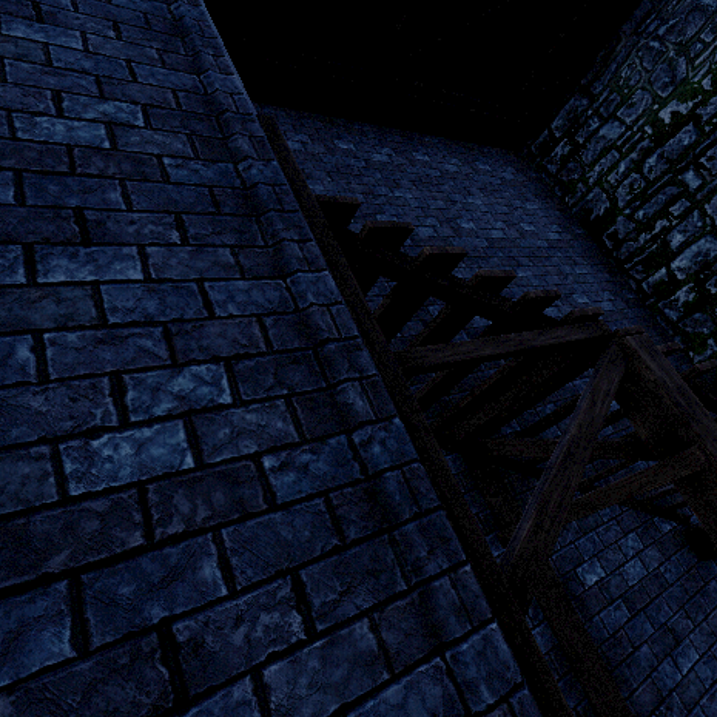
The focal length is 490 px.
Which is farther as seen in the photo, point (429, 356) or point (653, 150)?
point (653, 150)

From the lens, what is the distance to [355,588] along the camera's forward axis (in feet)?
5.20

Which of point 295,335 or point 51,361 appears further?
point 295,335

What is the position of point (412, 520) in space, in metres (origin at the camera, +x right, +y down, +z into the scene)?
(0.19, 0.55, 1.75)

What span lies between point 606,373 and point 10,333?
10.1 feet

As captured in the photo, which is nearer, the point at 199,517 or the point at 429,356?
the point at 199,517

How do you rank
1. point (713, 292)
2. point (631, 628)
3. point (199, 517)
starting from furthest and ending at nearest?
point (713, 292)
point (631, 628)
point (199, 517)

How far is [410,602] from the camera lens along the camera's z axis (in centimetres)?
164

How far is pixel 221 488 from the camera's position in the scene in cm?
156

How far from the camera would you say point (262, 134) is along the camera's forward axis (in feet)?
8.52

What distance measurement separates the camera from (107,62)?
2.42 metres

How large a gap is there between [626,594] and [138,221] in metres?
5.19

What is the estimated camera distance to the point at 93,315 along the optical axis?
1.66 meters

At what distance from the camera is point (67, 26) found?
7.96 feet

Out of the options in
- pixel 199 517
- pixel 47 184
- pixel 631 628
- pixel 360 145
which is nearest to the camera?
pixel 199 517

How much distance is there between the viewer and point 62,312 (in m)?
1.62

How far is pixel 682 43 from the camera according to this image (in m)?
7.46

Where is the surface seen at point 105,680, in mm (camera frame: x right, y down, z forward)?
(-596, 753, 1202)

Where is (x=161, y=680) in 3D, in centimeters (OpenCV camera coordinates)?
(-48, 78, 125)

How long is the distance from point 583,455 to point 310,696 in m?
1.81

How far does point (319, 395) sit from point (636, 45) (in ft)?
30.8

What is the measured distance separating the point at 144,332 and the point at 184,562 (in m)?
0.78

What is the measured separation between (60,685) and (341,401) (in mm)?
1138
